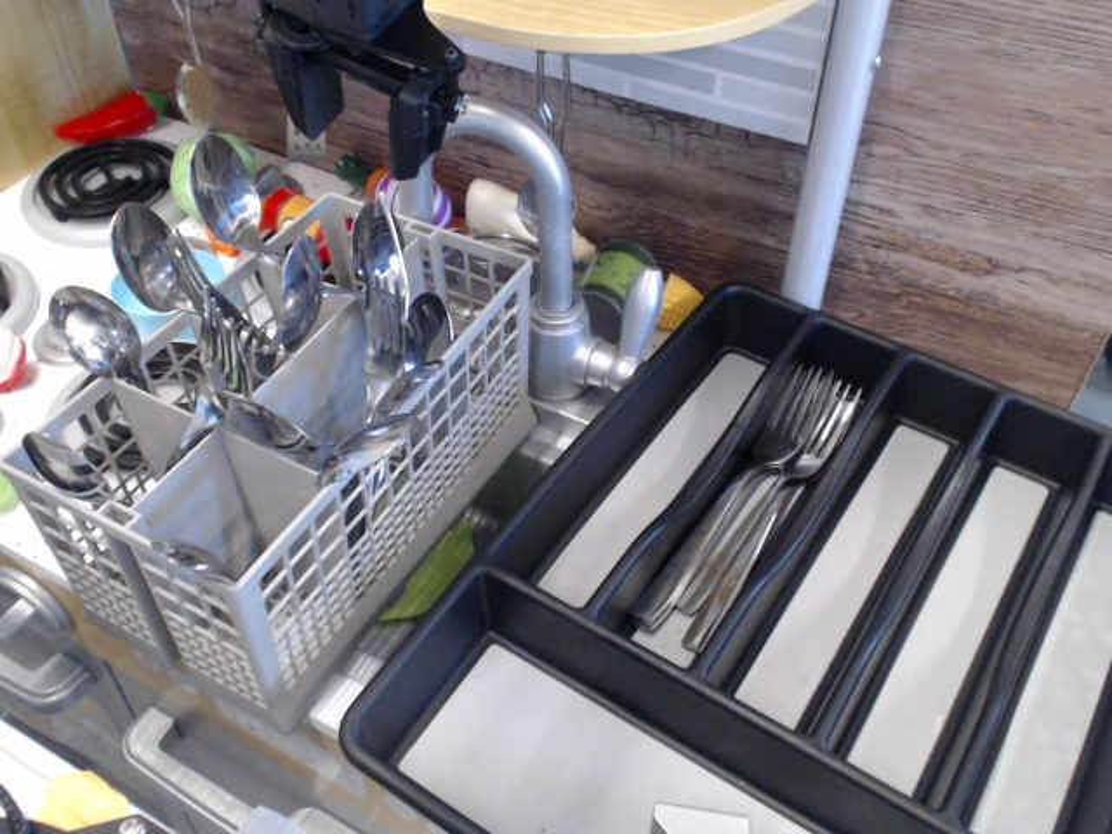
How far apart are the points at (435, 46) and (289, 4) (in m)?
0.065
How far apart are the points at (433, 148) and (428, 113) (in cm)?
3.9
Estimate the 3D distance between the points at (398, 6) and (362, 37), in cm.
2.3
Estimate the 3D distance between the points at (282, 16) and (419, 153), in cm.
8.0
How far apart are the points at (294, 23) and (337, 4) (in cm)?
4.0
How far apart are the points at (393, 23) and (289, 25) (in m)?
0.048
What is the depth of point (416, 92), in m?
0.433
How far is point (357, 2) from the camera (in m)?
0.410
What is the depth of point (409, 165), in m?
0.466
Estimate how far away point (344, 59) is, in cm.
44.7
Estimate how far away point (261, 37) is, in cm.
46.2
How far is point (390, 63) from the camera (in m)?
0.447
